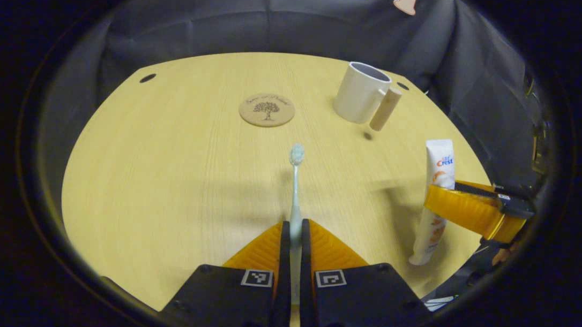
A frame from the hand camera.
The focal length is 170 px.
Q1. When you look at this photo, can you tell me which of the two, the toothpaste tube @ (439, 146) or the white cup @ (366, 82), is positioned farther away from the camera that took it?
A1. The white cup.

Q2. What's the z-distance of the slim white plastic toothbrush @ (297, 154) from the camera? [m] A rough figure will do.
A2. 0.15 m.

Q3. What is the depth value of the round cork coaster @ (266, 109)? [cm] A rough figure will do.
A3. 26 cm.

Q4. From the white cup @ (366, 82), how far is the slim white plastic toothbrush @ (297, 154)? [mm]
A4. 182 mm.

